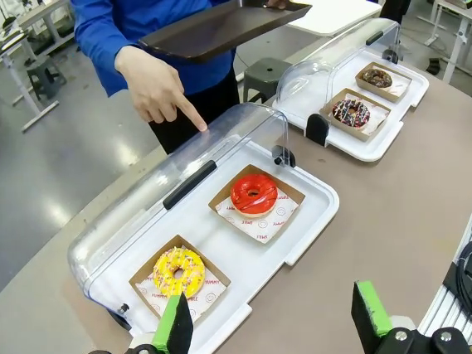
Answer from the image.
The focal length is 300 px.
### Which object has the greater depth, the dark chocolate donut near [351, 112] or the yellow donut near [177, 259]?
dark chocolate donut

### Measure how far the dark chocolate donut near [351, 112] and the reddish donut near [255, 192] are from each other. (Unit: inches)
12.5

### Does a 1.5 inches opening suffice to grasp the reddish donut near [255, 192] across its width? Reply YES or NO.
NO

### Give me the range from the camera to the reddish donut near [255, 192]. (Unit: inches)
23.2

